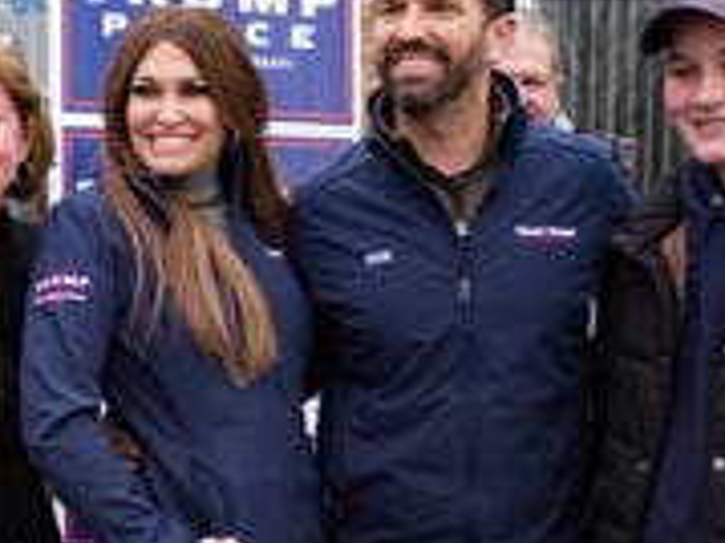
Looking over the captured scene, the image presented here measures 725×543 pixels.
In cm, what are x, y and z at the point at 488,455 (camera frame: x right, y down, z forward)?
(20, 30, 289)

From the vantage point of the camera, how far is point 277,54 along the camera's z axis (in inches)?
208

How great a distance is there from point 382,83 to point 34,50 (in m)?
5.56

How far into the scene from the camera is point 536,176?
3007 millimetres

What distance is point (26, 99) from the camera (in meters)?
3.00

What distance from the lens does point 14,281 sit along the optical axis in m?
2.93

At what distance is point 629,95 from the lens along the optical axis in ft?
28.1

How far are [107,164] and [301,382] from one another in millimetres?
488

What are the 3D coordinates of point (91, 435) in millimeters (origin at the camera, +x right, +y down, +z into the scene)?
(-419, 253, 2653)

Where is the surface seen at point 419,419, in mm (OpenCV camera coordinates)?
(92, 246, 2904)

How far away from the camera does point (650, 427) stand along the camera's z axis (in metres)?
2.75

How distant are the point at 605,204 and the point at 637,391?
382 millimetres

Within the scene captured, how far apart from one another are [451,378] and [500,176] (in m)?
0.36

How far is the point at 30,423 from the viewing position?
2.67 meters

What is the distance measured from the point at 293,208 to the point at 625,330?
24.0 inches

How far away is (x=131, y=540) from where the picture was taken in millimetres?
2600

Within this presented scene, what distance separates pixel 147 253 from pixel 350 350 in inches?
15.7

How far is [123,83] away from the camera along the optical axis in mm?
2922
